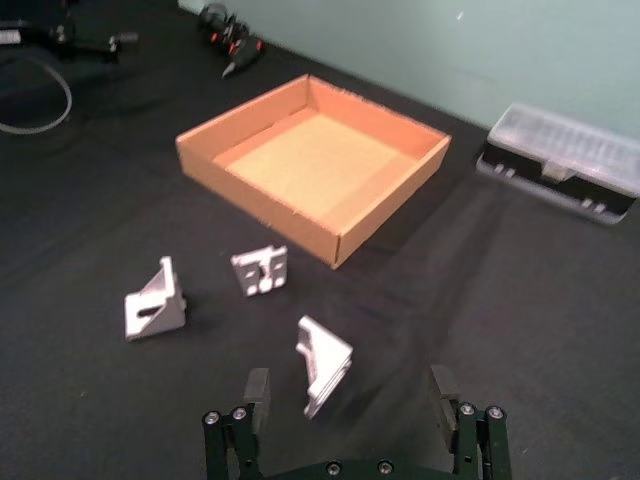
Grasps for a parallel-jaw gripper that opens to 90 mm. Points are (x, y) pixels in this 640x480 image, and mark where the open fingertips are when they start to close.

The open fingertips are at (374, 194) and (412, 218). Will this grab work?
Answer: Yes

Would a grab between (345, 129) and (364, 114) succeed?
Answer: Yes

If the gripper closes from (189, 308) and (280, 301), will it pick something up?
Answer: No

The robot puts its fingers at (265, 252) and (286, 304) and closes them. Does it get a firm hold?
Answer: Yes

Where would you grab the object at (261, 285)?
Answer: [[231, 292], [294, 271]]

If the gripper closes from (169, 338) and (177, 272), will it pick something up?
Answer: Yes

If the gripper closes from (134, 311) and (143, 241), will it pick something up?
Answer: No

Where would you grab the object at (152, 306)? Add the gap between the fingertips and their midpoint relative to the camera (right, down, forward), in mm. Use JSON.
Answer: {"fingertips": [[109, 308], [215, 297]], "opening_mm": 74, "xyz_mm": [-114, 45, 286]}

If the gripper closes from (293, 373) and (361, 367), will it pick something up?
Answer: Yes

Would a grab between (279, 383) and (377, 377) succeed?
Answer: Yes

